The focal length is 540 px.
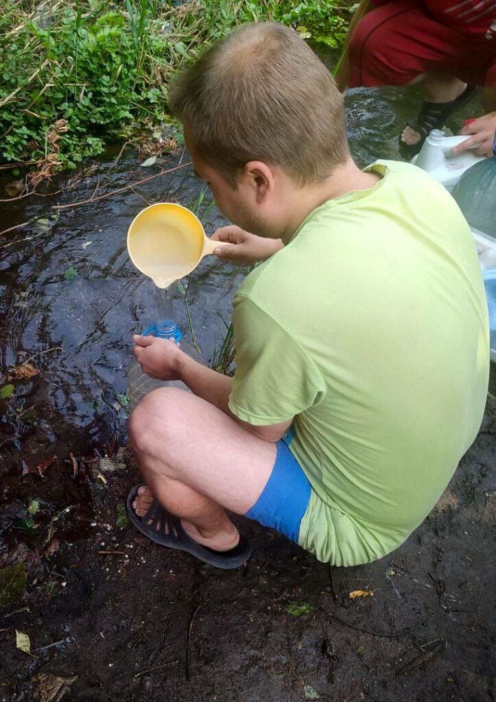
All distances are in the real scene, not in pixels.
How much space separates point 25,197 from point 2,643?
7.67ft

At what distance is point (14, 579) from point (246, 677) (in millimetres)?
850

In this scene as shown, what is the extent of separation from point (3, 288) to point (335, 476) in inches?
78.0

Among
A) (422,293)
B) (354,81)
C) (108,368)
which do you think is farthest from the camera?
(354,81)

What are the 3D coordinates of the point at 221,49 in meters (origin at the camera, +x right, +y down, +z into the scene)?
(-0.07, -0.75, 1.35)

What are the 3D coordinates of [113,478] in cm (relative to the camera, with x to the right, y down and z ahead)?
(-54, 51, 218)

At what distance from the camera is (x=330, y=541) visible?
162cm

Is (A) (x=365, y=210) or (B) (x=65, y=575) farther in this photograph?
(B) (x=65, y=575)

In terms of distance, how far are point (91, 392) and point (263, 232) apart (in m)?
1.23

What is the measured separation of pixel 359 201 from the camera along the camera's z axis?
1339 millimetres

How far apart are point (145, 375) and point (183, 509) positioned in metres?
0.87

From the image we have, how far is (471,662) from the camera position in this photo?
1.83 metres

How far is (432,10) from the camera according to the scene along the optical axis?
3.00 meters

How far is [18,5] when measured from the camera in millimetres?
3438

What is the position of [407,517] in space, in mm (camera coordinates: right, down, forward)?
(465, 486, 1591)

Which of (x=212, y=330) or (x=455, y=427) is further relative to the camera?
(x=212, y=330)

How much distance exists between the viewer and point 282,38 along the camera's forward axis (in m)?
1.35

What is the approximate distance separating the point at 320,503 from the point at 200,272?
65.4 inches

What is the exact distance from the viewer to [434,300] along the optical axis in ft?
4.24

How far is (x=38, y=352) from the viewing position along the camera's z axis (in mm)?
2502

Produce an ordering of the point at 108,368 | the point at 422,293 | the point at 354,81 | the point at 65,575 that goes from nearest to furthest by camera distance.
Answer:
the point at 422,293
the point at 65,575
the point at 108,368
the point at 354,81

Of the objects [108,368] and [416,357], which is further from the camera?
[108,368]

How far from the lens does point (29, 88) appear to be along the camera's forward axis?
10.8ft
